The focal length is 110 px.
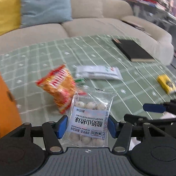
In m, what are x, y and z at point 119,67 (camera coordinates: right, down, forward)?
(0.113, -0.075, 0.377)

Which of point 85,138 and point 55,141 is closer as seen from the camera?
point 55,141

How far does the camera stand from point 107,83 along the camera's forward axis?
0.316 m

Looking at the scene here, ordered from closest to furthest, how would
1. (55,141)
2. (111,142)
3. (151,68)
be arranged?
(55,141)
(111,142)
(151,68)

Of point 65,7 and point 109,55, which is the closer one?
point 109,55

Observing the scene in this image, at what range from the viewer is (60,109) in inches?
9.25

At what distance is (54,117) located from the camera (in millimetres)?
232

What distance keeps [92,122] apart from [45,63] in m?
0.311

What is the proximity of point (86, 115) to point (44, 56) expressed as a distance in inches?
14.00

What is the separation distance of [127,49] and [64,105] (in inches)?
15.42

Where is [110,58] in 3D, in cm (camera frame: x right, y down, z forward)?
(8.9, -11.7, 41.4)

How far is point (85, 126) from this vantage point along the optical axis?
0.136 metres

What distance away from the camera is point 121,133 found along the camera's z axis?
7.8cm

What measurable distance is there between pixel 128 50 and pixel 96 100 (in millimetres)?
390

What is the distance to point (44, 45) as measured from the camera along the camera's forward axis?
0.478 meters

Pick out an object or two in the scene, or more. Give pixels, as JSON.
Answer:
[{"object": "clear packet", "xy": [89, 118]}]

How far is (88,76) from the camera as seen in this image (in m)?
0.313

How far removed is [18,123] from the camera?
174 millimetres
